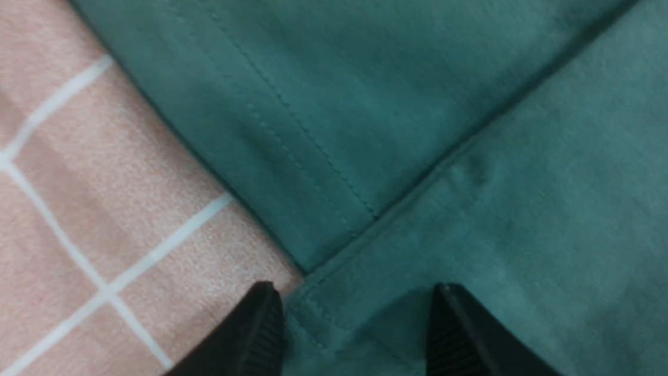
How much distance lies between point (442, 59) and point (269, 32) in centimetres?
3.5

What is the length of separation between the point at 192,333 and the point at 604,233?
94 millimetres

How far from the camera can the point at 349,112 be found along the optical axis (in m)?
0.11

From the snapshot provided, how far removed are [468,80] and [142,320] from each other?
0.300 ft

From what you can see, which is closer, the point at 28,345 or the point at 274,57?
the point at 274,57

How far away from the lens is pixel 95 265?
126 millimetres

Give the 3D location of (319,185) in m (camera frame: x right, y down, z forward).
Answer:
(-0.003, -0.001, 0.115)

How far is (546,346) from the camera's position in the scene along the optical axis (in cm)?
11.8

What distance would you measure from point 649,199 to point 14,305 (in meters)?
0.14

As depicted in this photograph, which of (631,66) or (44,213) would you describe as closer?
(631,66)

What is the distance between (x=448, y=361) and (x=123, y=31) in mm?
91

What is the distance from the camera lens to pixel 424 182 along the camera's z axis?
11.3cm

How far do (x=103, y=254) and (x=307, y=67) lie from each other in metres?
0.06

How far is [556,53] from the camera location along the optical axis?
105 millimetres

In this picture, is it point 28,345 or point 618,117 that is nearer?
point 618,117

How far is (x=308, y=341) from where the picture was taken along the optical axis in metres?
0.12

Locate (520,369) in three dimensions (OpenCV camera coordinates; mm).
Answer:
(28, 27, 80)

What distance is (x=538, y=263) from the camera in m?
0.11

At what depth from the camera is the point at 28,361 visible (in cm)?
13.5

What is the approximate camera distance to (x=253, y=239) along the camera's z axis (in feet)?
0.39

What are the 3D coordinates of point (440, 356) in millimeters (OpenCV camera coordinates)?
(21, 33, 106)
